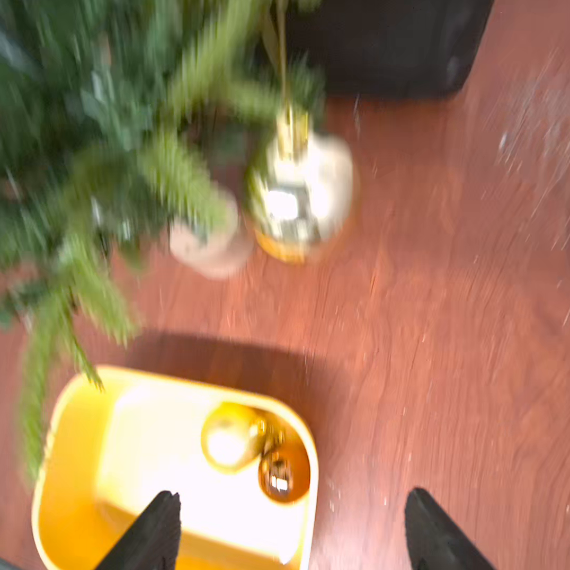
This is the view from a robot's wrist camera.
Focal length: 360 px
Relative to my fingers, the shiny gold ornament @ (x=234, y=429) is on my left.
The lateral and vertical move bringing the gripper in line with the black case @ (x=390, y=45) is eight centimetres to the right and fourteen centimetres up.
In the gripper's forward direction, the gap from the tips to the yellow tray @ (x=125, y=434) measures twenty-one centimetres.
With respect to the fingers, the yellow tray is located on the left.
